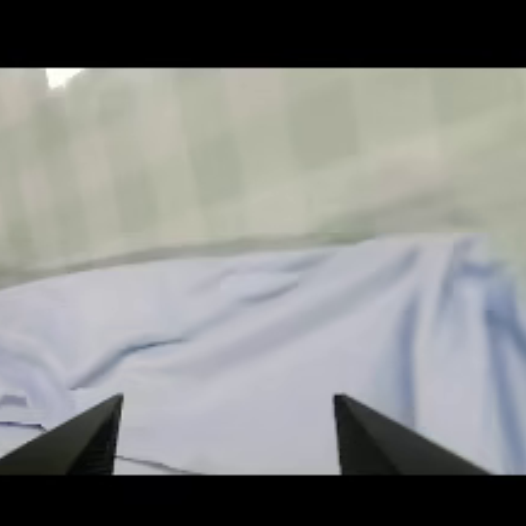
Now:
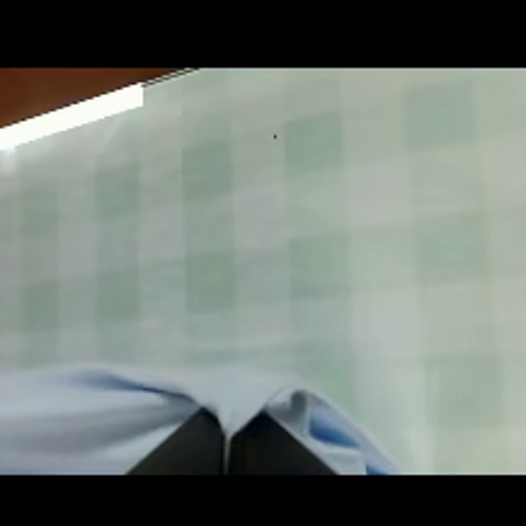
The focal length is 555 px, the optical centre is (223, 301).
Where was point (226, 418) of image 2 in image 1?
moved
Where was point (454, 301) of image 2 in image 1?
out of view
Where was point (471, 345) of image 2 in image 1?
out of view
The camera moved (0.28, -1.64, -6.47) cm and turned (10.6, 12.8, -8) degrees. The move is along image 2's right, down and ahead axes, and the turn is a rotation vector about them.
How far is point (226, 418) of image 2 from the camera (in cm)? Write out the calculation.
Same point in image 1: it moved, so can't triangulate
Depth by eye ≈ 17.7 cm
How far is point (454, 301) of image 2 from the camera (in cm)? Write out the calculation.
Same point in image 1: out of view, so can't triangulate
Depth by eye ≈ 33.3 cm
